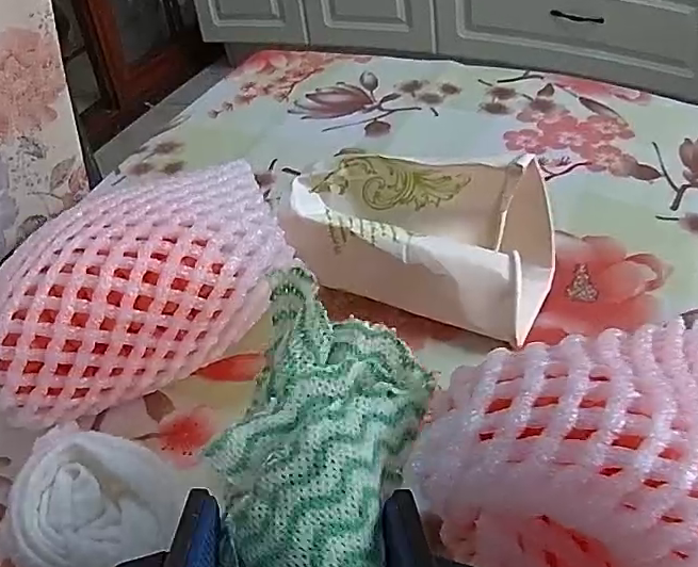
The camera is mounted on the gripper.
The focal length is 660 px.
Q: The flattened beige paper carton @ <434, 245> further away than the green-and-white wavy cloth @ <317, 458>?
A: Yes
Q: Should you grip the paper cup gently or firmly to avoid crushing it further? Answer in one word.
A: Gently
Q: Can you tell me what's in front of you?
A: I see a floral-covered table with pink foam nets, a squashed pale paper cup, a rolled-up white item and a green-and-white wavy cloth between my gripper's jaws.
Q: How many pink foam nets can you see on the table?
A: There are two pink foam nets on the table.
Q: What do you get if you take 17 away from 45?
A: Taking 17 away from 45 leaves 28.
